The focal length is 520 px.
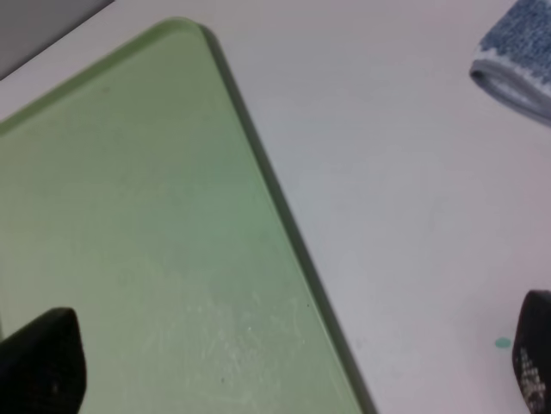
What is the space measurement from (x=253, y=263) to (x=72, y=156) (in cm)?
20.0

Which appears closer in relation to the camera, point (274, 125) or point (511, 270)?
point (511, 270)

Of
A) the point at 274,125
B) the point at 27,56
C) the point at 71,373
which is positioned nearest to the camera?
the point at 71,373

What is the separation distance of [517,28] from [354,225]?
0.16 m

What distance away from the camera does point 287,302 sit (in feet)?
1.19

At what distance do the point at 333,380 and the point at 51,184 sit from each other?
0.30 metres

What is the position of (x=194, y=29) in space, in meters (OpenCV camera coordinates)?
(-0.072, -0.152, 0.443)

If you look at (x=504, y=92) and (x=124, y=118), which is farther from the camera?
(x=124, y=118)

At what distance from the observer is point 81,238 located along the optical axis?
436 millimetres

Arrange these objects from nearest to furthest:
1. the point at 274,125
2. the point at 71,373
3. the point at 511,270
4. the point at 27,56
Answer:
the point at 71,373 → the point at 511,270 → the point at 274,125 → the point at 27,56

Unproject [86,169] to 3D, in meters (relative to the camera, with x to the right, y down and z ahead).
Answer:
(-0.166, -0.035, 0.451)

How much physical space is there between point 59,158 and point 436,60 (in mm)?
323

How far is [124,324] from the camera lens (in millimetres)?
110

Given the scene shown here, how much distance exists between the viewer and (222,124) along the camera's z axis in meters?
0.41

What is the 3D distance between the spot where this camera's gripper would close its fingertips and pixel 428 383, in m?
0.23

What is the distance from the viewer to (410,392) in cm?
32.4

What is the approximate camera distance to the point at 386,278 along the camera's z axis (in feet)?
1.13

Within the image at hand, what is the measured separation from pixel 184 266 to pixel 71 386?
0.31 meters

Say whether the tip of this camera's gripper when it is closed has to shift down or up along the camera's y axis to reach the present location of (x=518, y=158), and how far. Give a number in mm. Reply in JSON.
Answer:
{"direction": "up", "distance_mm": 63}

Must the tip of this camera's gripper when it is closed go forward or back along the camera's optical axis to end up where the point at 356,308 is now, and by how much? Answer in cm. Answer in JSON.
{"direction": "forward", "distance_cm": 22.3}

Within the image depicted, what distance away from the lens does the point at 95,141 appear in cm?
45.4

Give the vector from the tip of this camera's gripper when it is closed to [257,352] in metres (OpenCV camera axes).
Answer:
(-0.019, 0.068, 0.238)

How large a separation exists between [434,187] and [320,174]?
7.9 cm

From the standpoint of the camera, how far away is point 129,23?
474mm

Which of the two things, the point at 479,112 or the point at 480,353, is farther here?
the point at 479,112

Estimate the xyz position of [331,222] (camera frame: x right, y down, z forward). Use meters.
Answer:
(0.036, 0.009, 0.366)

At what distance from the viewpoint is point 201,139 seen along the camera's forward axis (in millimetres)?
418
